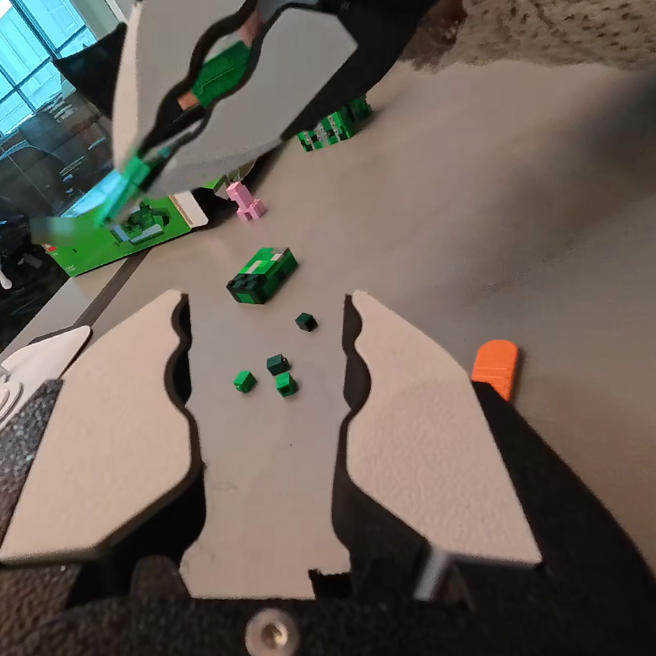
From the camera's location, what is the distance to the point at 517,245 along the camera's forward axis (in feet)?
0.850

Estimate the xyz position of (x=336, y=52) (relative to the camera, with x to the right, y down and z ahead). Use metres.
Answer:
(0.001, -0.097, 0.160)

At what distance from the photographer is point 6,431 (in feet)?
0.237

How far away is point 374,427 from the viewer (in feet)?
0.274

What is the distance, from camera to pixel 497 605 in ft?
0.196

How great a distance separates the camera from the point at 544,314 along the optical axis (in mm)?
216

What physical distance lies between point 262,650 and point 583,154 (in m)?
0.323

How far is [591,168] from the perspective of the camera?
0.920ft

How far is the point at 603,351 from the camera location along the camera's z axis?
0.191 metres

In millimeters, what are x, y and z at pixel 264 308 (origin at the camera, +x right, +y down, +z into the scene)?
(-49, -14, 325)

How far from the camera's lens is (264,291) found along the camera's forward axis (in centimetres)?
33.0

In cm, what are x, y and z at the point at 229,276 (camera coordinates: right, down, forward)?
(-9.1, -4.6, 39.0)

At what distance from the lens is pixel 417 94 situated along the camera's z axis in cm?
51.2

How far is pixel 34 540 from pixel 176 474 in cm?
2.1

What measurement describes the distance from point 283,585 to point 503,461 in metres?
0.127
